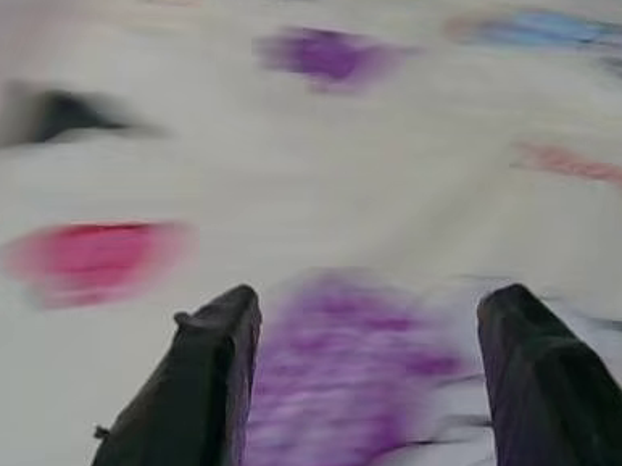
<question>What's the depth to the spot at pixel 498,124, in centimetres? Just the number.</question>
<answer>44.4</answer>
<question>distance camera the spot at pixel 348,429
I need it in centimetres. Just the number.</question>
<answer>22.3</answer>
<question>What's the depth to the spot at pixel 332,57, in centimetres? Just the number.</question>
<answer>54.3</answer>
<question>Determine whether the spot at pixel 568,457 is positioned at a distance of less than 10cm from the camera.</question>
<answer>yes</answer>
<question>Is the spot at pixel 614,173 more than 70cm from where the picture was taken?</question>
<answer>no</answer>
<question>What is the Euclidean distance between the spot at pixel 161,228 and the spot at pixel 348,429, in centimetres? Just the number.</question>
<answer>16.0</answer>
